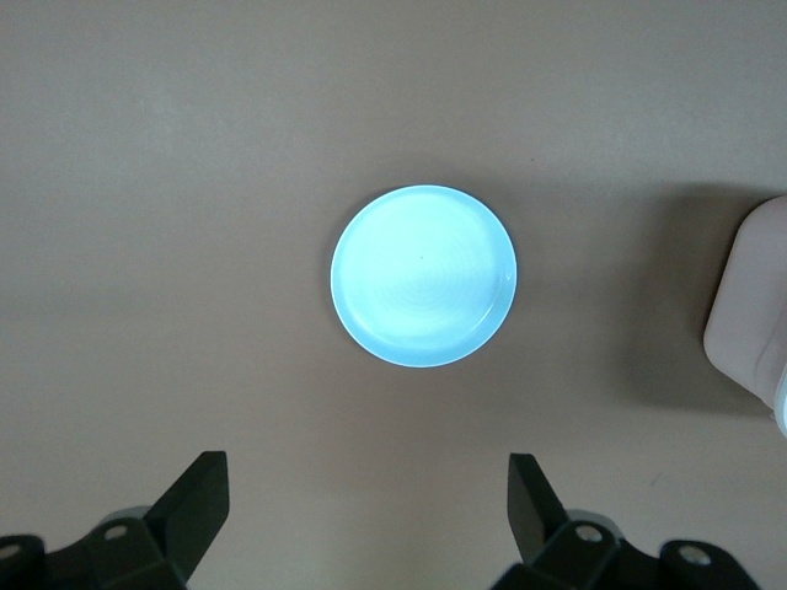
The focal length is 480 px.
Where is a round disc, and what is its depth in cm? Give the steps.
Pixel: (423, 293)
Endpoints: (330, 275), (517, 275)
Span in pixels = 517 − 330 = 187 px
Real span ≈ 18.7 cm
Distance from the camera = focal length × real span ÷ span in pixels = 480 × 18.7 ÷ 187 = 48.0 cm
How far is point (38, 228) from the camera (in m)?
0.45
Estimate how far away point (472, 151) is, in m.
0.46
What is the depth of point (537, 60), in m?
0.44
